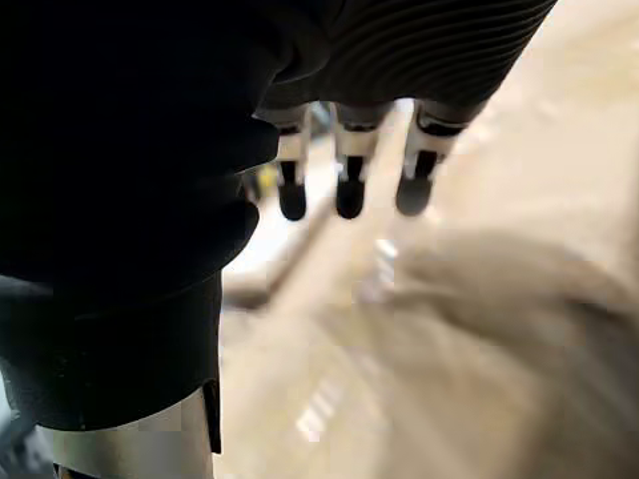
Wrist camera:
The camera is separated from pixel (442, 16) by 3 inches.
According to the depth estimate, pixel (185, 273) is 2 inches from the camera.
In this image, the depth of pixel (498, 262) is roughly 6 inches.
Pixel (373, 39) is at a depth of 3 inches.
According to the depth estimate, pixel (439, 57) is 3 inches from the camera.
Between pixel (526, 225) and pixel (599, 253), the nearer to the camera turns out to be pixel (599, 253).
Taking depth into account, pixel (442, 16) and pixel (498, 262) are 4 inches apart.
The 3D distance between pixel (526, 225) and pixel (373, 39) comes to 4 inches.
